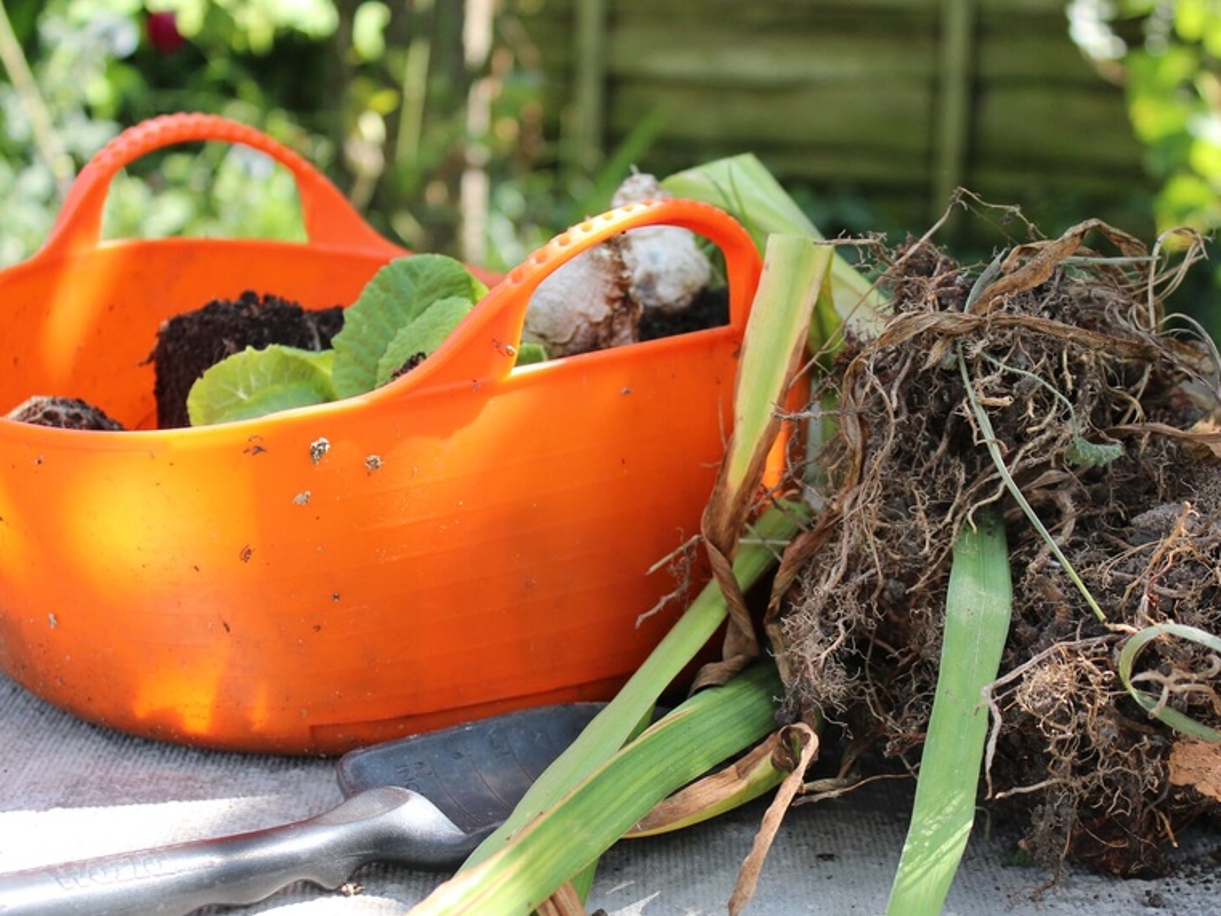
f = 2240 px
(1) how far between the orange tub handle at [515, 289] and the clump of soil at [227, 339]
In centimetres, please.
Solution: My estimate is 23.3 centimetres.
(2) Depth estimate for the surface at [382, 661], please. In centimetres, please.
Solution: 95.6 centimetres from the camera.
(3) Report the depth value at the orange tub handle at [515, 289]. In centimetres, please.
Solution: I'd estimate 89.7 centimetres.
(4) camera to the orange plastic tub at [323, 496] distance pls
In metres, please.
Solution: Roughly 0.918 metres from the viewpoint.
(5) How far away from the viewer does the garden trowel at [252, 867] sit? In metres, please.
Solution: Estimated at 0.849 metres.
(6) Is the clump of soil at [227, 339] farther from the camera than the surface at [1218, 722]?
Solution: Yes
